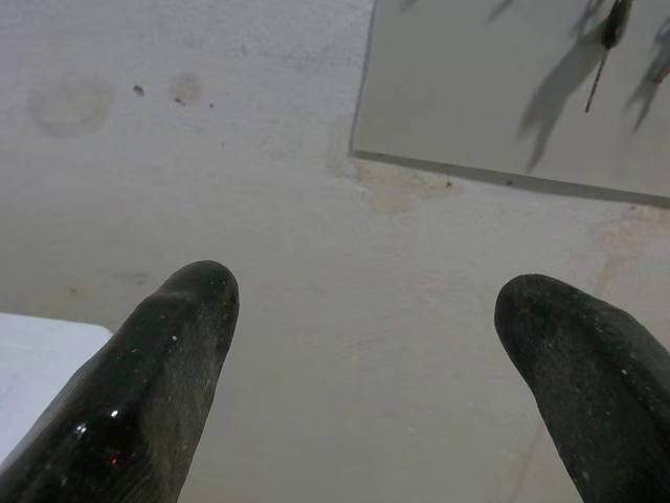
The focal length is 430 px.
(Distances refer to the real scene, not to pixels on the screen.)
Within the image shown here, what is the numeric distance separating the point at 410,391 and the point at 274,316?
0.185m

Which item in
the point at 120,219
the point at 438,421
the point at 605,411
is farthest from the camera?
the point at 438,421

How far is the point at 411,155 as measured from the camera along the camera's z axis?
37.8 centimetres

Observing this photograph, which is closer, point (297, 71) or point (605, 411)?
point (605, 411)

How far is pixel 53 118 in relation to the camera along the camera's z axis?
37.2 cm

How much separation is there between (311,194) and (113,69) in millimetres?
198

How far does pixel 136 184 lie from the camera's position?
39.7 centimetres

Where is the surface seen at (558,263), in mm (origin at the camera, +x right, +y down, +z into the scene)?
(219, 12, 426)

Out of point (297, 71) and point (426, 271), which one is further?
point (426, 271)

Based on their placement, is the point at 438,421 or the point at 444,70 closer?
the point at 444,70

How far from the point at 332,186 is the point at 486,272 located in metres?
0.180

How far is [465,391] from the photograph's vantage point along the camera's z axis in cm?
50.0

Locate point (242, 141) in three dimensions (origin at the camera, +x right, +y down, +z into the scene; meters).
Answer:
(-0.088, -0.098, 0.379)

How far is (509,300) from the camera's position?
0.098m

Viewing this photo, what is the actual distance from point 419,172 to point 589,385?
331 mm

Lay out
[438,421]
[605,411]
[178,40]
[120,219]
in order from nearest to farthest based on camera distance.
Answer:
[605,411] < [178,40] < [120,219] < [438,421]

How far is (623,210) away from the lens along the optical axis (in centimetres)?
40.0

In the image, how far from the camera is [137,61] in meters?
0.352

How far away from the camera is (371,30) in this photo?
0.338 meters

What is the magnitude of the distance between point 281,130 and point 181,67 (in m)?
0.096

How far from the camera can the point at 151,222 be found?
413 mm

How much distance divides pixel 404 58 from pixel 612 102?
179 mm

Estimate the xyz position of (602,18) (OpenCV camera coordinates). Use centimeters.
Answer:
(20.1, -17.9, 32.5)
